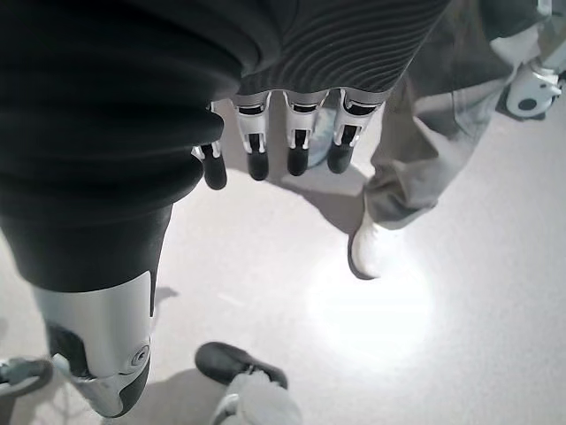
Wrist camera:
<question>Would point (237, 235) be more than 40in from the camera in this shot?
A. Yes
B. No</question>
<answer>B</answer>
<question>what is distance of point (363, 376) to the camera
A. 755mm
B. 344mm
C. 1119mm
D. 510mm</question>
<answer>D</answer>
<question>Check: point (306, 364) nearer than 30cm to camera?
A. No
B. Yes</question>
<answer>A</answer>
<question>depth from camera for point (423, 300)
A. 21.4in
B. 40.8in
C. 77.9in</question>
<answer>A</answer>
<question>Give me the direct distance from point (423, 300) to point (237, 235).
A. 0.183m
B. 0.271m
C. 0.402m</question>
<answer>C</answer>
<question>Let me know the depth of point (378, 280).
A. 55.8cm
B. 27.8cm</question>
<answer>A</answer>
